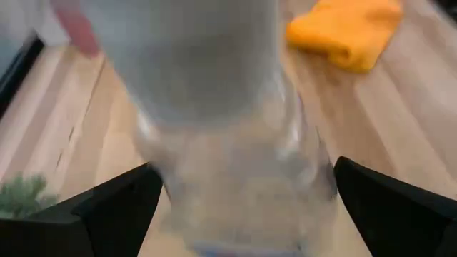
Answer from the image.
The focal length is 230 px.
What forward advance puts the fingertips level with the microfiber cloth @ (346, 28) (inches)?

That'd be 9.5 in.

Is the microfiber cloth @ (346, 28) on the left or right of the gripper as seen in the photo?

right

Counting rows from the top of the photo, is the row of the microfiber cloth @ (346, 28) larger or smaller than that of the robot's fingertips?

The row number is smaller for the microfiber cloth @ (346, 28).

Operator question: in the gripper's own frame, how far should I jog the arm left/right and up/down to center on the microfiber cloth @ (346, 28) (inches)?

Go 5.7 in to the right and 3.2 in up.

